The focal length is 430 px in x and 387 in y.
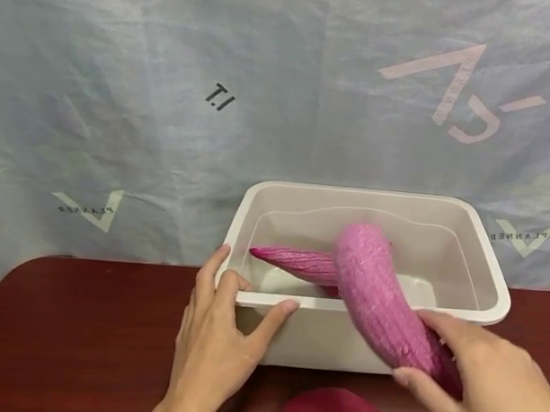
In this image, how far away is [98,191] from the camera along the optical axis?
622 mm

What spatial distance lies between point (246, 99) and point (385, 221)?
0.950 ft

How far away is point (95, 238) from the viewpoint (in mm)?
696

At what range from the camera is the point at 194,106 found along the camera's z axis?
0.527 meters

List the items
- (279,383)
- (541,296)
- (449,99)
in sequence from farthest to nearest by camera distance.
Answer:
1. (541,296)
2. (279,383)
3. (449,99)

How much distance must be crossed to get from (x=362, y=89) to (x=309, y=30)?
0.095 meters

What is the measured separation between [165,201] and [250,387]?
0.288 m

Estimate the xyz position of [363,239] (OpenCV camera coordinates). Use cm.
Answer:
(7.6, 3.2, 36.6)

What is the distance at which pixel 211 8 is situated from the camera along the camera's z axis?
1.449 ft

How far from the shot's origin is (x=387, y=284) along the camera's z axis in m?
0.349

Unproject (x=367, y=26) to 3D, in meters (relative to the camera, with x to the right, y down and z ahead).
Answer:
(0.091, -0.200, 0.399)

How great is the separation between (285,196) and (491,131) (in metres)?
0.297

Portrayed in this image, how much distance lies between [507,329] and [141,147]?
1.927 ft

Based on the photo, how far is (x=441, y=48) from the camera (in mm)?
410

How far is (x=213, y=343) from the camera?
0.415 metres

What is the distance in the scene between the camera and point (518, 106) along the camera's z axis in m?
0.439

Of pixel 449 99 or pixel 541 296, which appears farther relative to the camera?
pixel 541 296

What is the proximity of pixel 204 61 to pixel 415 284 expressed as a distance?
0.477 m

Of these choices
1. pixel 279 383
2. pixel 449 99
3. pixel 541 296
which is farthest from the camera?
pixel 541 296

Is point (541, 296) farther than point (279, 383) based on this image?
Yes

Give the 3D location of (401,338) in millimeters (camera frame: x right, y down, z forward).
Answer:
(99, 115, 334)

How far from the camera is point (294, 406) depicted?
0.507 metres
